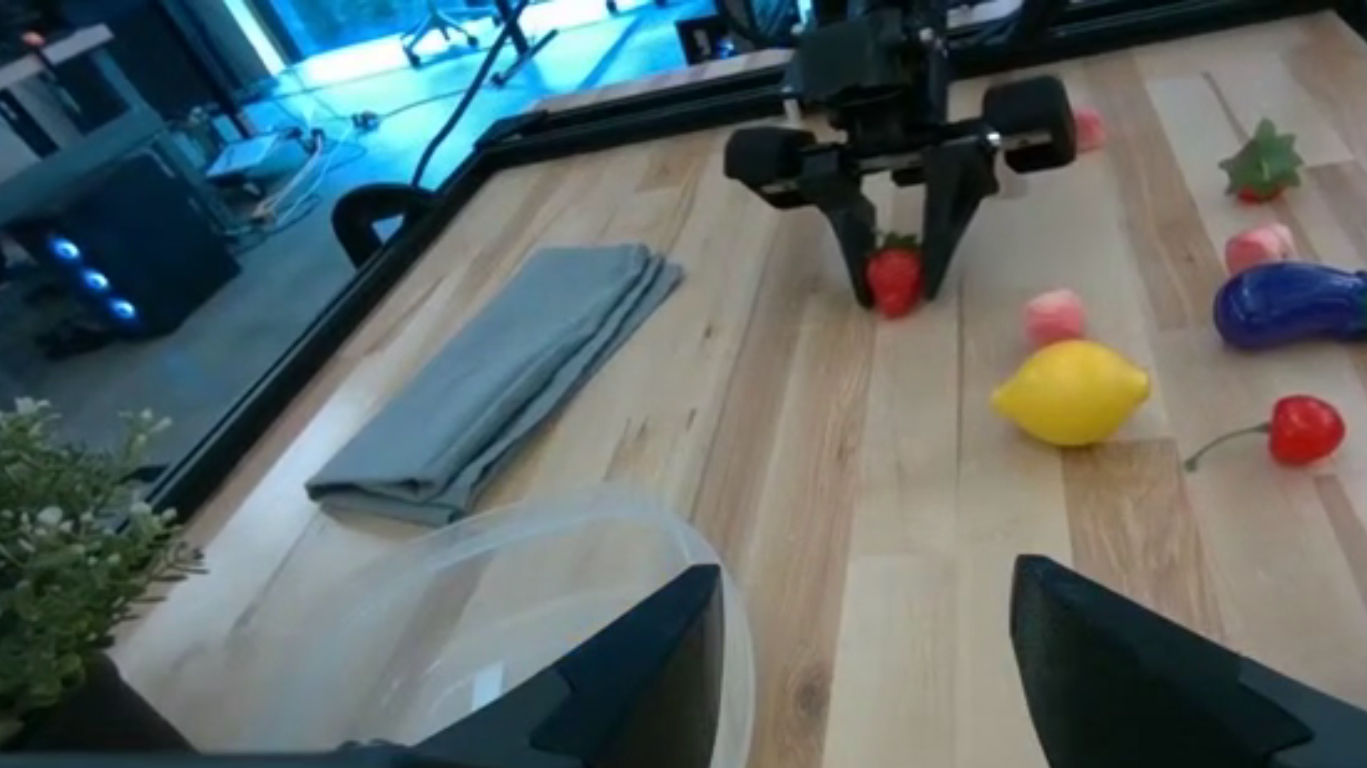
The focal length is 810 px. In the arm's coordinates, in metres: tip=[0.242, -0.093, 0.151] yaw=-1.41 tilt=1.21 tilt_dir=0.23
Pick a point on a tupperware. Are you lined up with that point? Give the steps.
Tupperware: pixel (523, 610)
Where the gripper would land if lowered vertically: below the picture
Offset right in the picture ≈ -0.164 m
Offset up in the picture ≈ 0.153 m
Picture right, in the arm's axes = (cos(yaw), sin(yaw)) = (cos(-1.41), sin(-1.41)) = (0.160, -0.987)
Picture up, in the arm's axes = (-sin(yaw), cos(yaw)) = (0.987, 0.160)
Move = offset right × picture right + offset up × picture up = -0.164 × (0.160, -0.987) + 0.153 × (0.987, 0.160) = (0.125, 0.186) m
New position = tip + move = (0.242, -0.093) + (0.125, 0.186) = (0.367, 0.093) m
Distance to move = √(0.125² + 0.186²) = 0.224 m
Lined up (within 0.02 m)? 0.224 ≥ 0.02, so no
